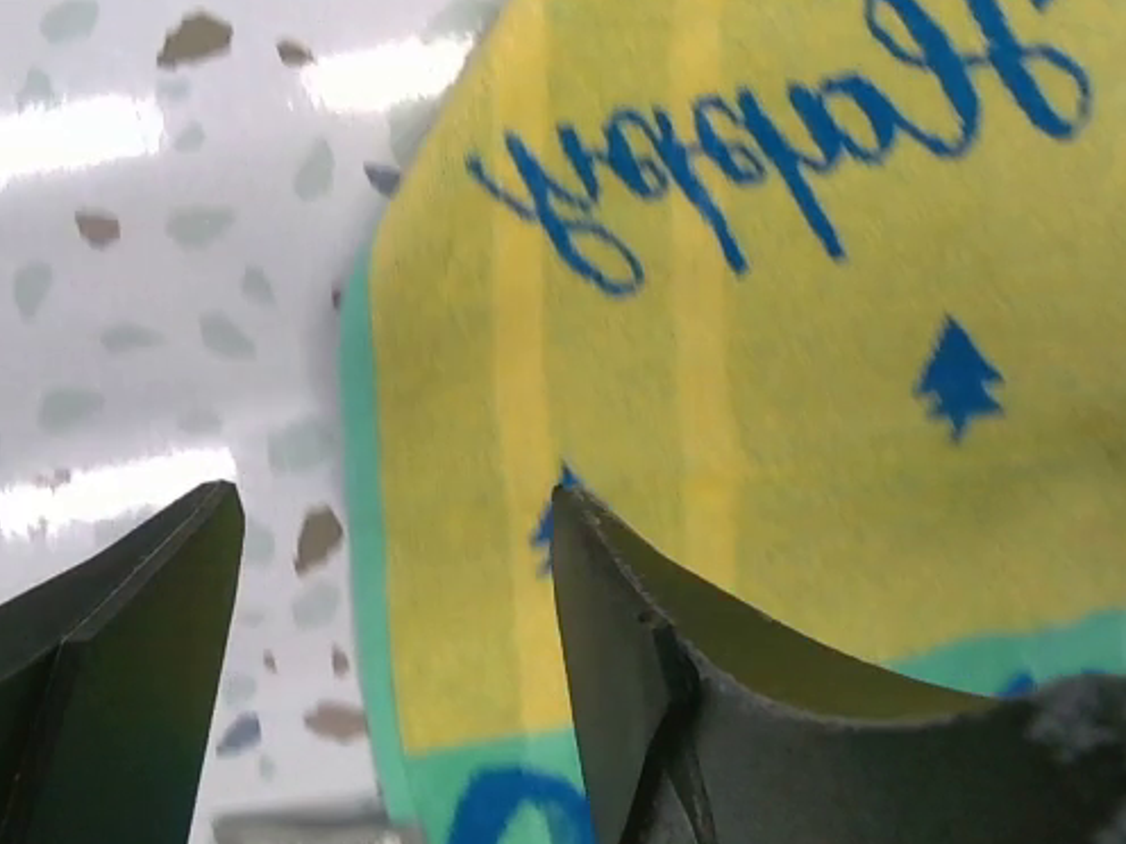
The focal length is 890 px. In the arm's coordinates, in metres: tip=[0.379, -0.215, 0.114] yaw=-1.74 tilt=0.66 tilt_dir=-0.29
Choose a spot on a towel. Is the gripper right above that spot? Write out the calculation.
Towel: at (761, 243)
Going straight down, the gripper lands at: (372, 384)
Offset right in the image ≈ 0.105 m
Offset up in the image ≈ 0.038 m
Image right, in the arm's axes = (cos(yaw), sin(yaw)) = (cos(-1.74), sin(-1.74)) = (-0.168, -0.986)
Image up, in the arm's axes = (-sin(yaw), cos(yaw)) = (0.986, -0.168)
Move = offset right × image right + offset up × image up = 0.105 × (-0.168, -0.986) + 0.038 × (0.986, -0.168) = (0.020, -0.110) m
Goal = tip + move = (0.379, -0.215) + (0.020, -0.110) = (0.399, -0.325) m
Length of the move = √(0.020² + (-0.110)²) = 0.112 m
Lined up (within 0.02 m)? 0.112 ≥ 0.02, so no
